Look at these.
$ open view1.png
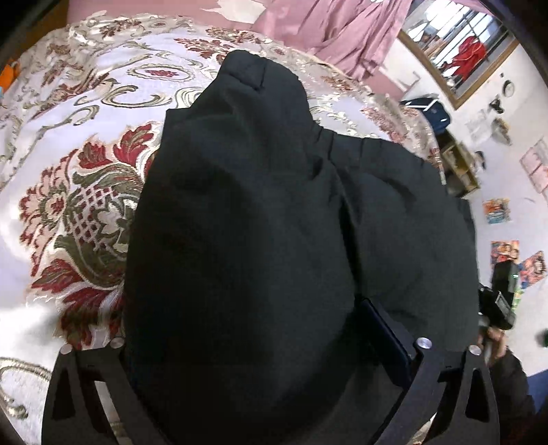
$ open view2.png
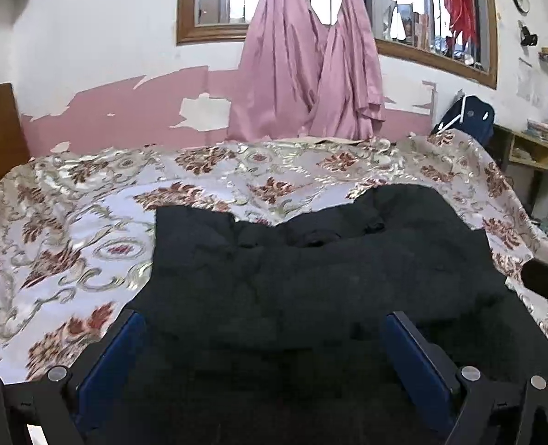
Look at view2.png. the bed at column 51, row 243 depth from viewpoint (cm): 47.2
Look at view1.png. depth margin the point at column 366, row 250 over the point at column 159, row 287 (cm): 5.1
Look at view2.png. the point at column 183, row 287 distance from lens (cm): 26.0
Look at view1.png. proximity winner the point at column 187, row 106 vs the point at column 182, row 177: point at column 182, row 177
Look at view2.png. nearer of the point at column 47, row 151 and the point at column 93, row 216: point at column 93, row 216
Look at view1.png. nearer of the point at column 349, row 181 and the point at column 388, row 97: point at column 349, row 181
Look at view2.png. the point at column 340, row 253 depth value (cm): 32.8
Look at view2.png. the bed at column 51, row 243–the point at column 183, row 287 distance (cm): 44.6
